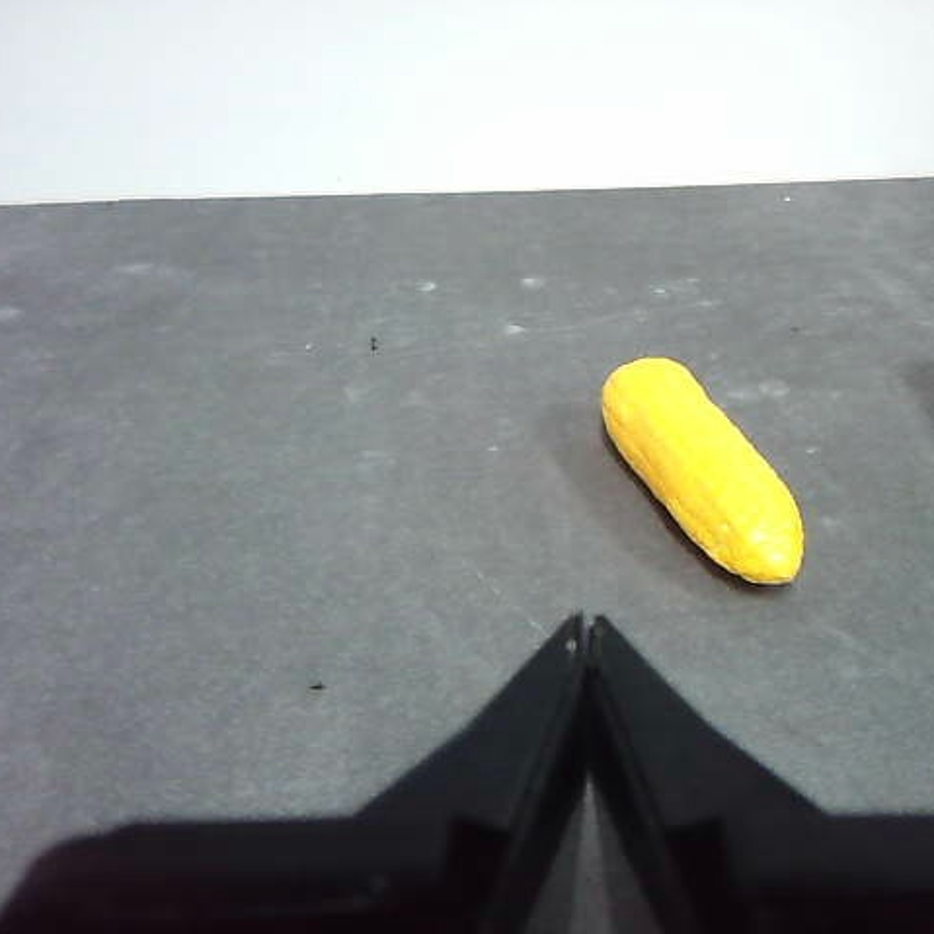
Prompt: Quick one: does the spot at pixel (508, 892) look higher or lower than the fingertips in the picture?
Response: lower

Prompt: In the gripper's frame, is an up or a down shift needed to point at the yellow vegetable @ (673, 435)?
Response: down

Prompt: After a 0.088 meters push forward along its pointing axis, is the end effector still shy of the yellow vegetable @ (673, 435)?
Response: yep

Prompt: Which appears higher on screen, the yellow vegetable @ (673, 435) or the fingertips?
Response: the yellow vegetable @ (673, 435)

